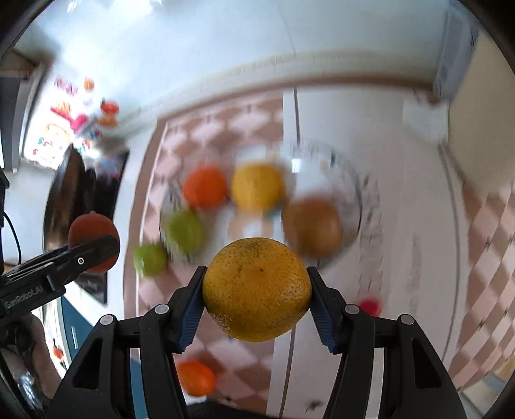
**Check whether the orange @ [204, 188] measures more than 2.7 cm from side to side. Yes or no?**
Yes

